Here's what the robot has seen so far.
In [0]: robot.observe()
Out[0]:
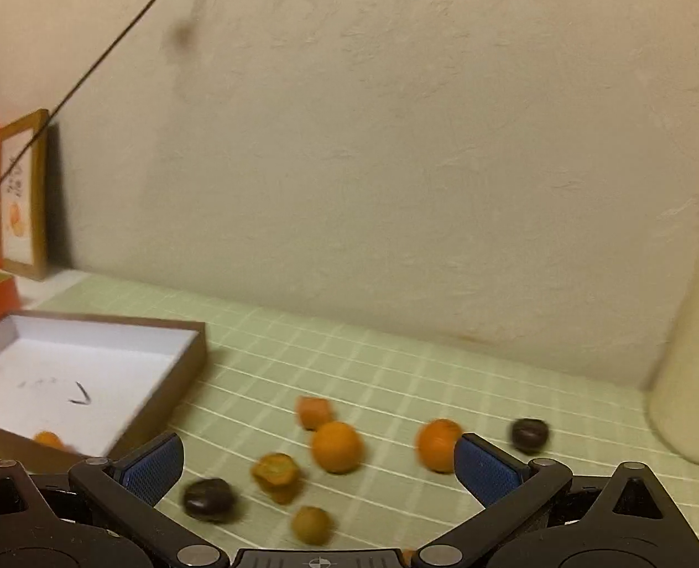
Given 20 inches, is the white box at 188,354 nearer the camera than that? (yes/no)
yes
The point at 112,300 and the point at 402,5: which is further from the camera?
the point at 112,300
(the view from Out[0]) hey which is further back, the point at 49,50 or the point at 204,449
the point at 49,50
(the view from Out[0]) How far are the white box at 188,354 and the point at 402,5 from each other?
~17.4 inches
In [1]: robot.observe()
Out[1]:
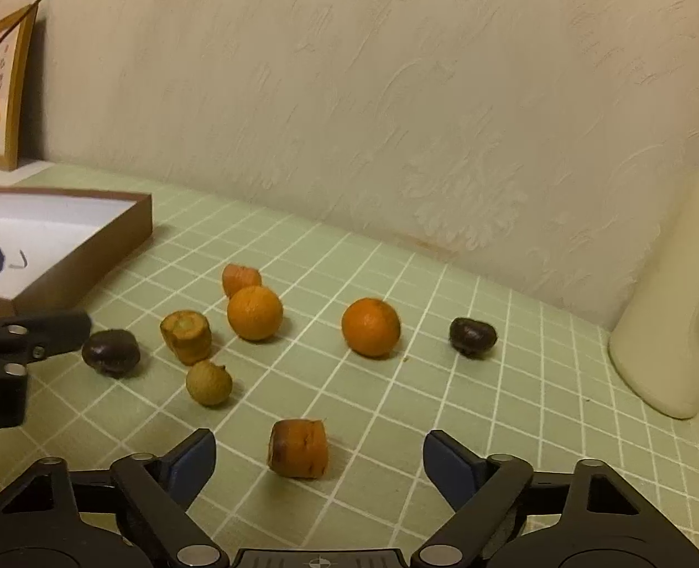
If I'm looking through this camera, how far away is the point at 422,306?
~14.7 inches
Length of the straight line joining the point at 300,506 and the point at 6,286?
~13.1 inches
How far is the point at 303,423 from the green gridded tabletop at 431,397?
~4.2 inches
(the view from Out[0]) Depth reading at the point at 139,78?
~21.0 inches
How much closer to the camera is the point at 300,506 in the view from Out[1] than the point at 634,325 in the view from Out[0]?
8.7 inches
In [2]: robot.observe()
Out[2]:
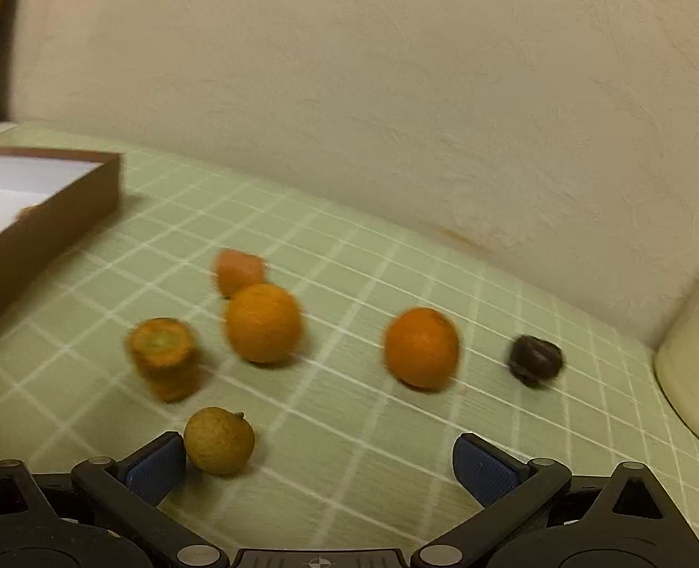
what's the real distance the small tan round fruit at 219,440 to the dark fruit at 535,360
~7.3 inches
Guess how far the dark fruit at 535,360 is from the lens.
~9.1 inches
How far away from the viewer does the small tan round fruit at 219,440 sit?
~5.4 inches
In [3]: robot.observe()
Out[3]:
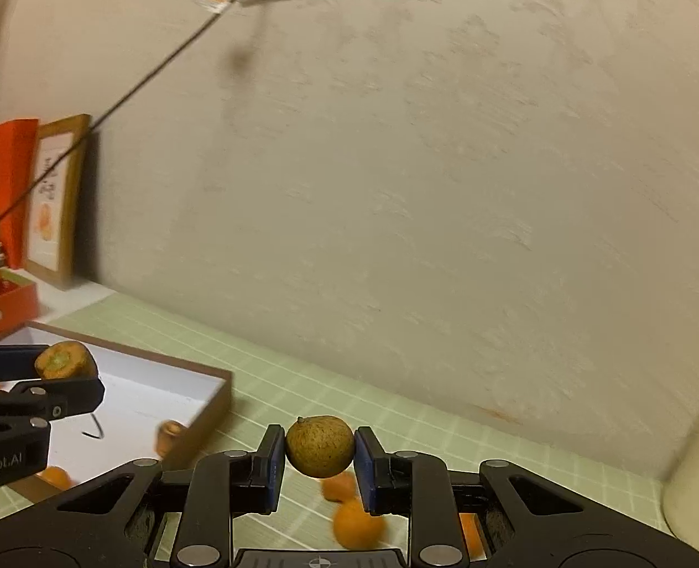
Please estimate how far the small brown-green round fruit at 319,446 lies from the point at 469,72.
~16.4 inches
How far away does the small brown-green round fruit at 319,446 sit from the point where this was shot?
~4.9 inches
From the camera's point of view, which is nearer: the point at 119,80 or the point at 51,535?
the point at 51,535
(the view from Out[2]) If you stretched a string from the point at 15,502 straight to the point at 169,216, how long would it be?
~11.0 inches
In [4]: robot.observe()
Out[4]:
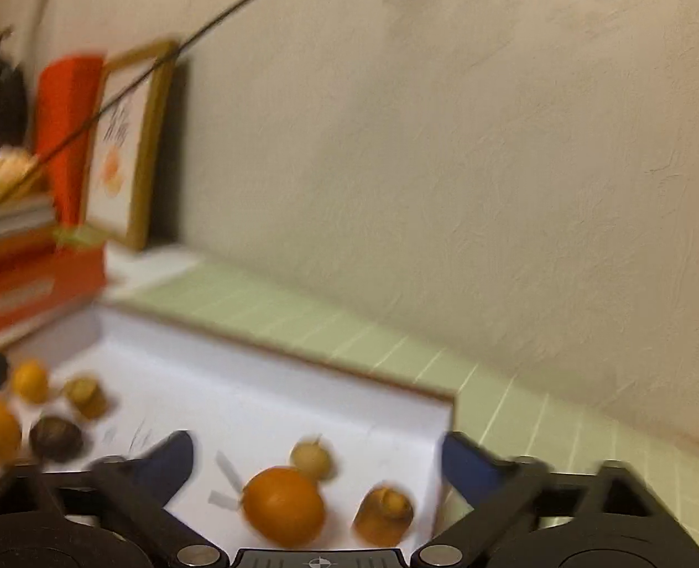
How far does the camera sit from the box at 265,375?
~11.8 inches
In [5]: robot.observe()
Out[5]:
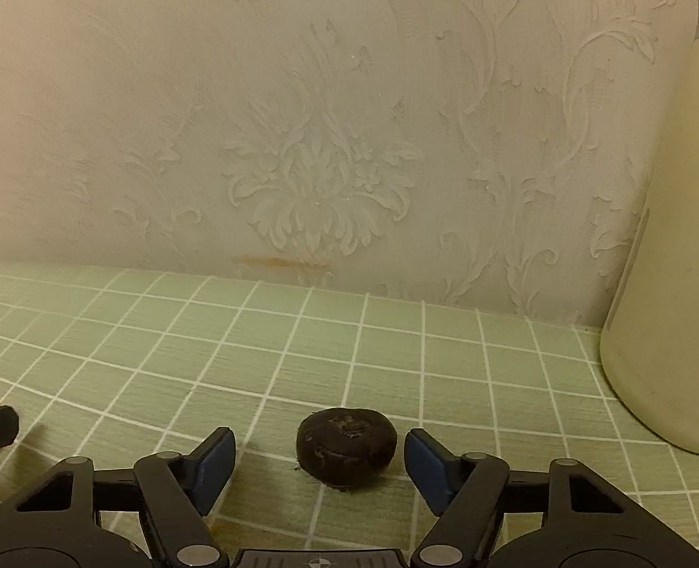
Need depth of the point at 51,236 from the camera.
~13.0 inches
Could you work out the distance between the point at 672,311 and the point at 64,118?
~17.6 inches
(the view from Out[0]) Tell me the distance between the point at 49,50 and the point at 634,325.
~42.7 inches
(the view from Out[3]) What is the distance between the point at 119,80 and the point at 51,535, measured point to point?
~31.5 inches
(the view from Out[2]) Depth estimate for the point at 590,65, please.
~11.2 inches
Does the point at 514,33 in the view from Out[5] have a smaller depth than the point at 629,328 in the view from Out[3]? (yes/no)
yes
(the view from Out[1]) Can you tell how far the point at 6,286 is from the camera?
~11.4 inches
